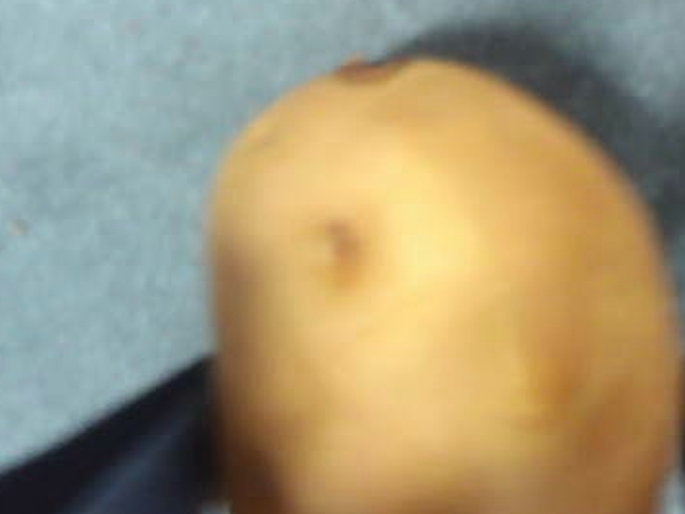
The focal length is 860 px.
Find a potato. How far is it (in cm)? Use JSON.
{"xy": [451, 366], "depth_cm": 9.3}
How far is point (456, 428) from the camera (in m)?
0.093
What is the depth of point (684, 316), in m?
0.150
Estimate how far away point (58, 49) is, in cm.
13.5
